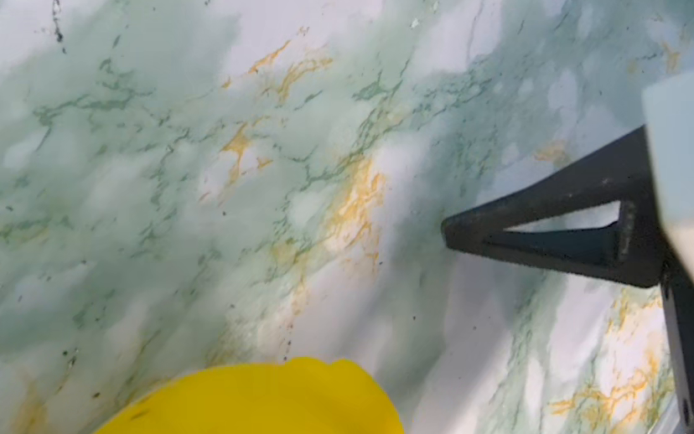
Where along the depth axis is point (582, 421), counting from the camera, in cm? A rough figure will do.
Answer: 26
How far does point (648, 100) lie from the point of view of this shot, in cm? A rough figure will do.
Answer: 10
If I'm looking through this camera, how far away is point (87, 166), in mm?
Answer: 159
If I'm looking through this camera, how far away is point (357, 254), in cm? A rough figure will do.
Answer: 21
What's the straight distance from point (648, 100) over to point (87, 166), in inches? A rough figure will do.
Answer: 6
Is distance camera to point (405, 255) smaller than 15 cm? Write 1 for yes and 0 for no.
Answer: 0
